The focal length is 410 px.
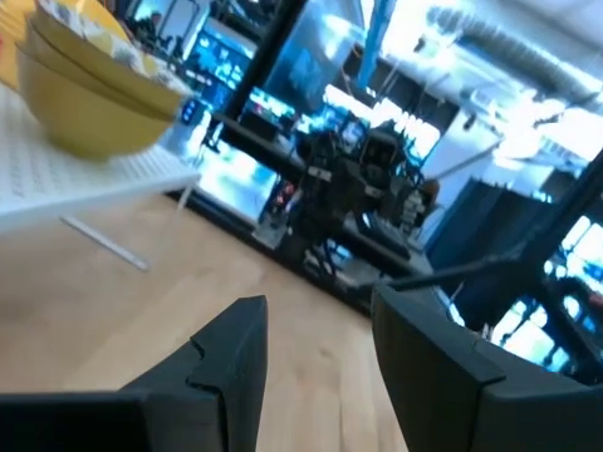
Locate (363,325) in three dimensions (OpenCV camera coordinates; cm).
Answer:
(10.4, 16.8, 68.9)

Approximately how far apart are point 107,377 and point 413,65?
3.943 m

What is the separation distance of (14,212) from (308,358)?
375 millimetres

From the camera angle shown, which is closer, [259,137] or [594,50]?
[259,137]

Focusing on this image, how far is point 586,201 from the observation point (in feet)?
2.314

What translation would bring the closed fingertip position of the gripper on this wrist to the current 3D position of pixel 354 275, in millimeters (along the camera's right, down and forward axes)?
(99, 77, 691)

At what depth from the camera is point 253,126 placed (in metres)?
1.147

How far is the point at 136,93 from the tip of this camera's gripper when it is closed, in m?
0.219

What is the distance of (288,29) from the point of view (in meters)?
1.073

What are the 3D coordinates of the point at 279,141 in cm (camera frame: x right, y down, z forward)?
(-6.3, -23.7, 114.0)

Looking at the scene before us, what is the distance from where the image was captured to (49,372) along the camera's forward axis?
272mm

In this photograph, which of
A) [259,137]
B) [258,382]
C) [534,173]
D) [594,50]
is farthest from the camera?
[534,173]

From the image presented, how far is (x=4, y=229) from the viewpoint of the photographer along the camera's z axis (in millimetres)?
189

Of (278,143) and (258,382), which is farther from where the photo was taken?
(278,143)

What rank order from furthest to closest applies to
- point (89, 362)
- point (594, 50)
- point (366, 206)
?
point (594, 50)
point (366, 206)
point (89, 362)

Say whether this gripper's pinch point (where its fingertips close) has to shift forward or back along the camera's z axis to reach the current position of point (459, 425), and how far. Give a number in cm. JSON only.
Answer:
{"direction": "back", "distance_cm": 4.4}

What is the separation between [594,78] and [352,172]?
12.319ft

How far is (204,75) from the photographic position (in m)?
3.777

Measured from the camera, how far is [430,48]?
3.668 m

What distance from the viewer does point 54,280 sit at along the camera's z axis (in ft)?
1.178

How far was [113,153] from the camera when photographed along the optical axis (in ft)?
0.987

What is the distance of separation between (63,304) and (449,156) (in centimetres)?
387.8

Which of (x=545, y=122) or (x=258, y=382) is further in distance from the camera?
(x=545, y=122)

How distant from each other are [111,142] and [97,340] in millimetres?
162

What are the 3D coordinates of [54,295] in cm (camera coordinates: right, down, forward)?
(-21.6, 6.1, 34.1)

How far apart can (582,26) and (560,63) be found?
14.16 inches

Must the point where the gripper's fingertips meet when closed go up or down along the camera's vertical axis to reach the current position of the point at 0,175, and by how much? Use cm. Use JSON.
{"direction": "up", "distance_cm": 4.7}
